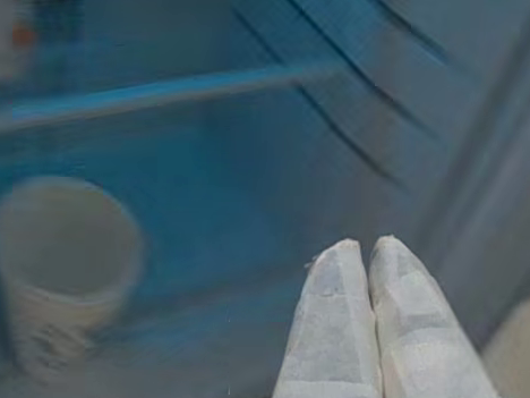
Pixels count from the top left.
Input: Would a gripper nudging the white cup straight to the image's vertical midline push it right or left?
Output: right
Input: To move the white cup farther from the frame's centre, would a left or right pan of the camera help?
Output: right
